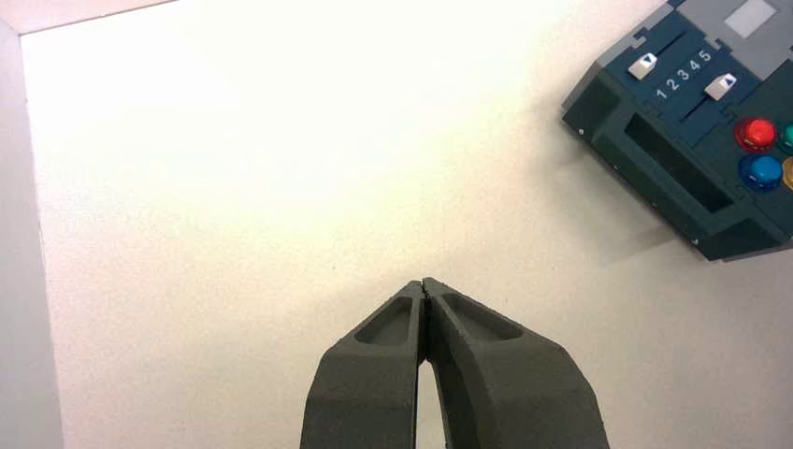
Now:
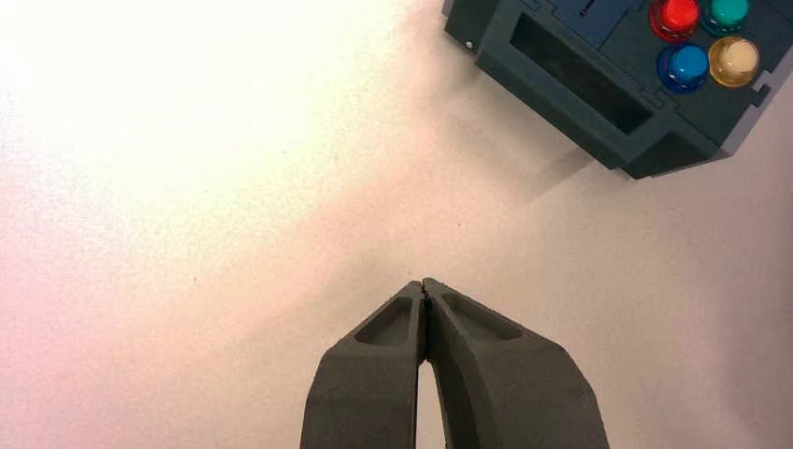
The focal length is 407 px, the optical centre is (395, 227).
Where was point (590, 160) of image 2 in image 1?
[671, 237]
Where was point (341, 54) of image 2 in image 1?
[477, 123]
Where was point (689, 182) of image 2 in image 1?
[758, 274]
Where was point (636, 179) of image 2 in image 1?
[710, 260]
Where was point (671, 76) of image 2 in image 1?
[751, 177]
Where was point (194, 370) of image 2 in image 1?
[317, 343]
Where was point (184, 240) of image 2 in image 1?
[332, 237]
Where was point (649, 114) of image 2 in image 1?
[731, 201]
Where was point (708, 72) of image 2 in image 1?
[781, 179]
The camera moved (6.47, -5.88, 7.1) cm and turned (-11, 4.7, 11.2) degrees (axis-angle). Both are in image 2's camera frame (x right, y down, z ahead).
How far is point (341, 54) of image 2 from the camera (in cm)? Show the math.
In image 1: (477, 123)
Lens distortion: small
With the camera's turn undone = (477, 123) rotated by (11, -4.7, -11.2) degrees = (417, 25)
Disparity in x = 417 - 341 = 76 px
Pixels from centre = 417 - 395 = 22 px
Depth = (focal length * move right - pixels from centre * move ahead) / disparity = (407 * 6.47 - 22 * 7.1) / 76 = (2633.29 - 156.2) / 76 = 2477.09 / 76 = 32.6 cm
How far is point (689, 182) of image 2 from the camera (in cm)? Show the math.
In image 1: (758, 274)
Lens distortion: small
With the camera's turn undone = (758, 274) rotated by (11, -4.7, -11.2) degrees = (701, 131)
Disparity in y = 131 - 182 = -51 px
Pixels from centre = 131 - 227 = -96 px
Depth = (focal length * move down - pixels from centre * move ahead) / disparity = (407 * (-5.88) - (-96) * 7.1) / (-51) = (-2393.16 - (-681.6)) / (-51) = -1711.56 / (-51) = 33.6 cm
